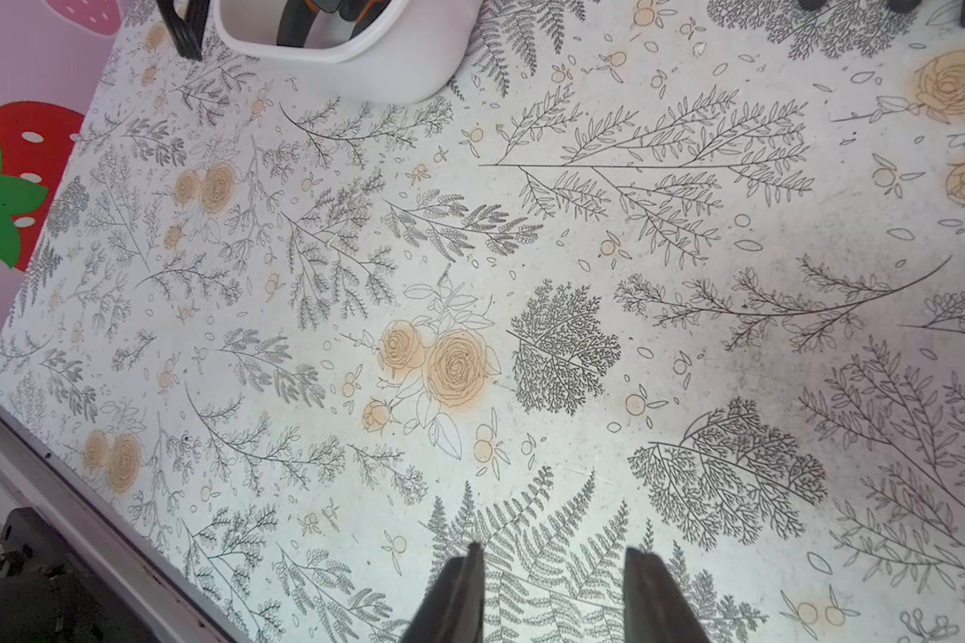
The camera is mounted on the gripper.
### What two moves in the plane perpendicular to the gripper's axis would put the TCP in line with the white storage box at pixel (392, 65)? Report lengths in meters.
0.086 meters left and 0.083 meters up

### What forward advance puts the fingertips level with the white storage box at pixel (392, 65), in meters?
roughly 0.226 meters

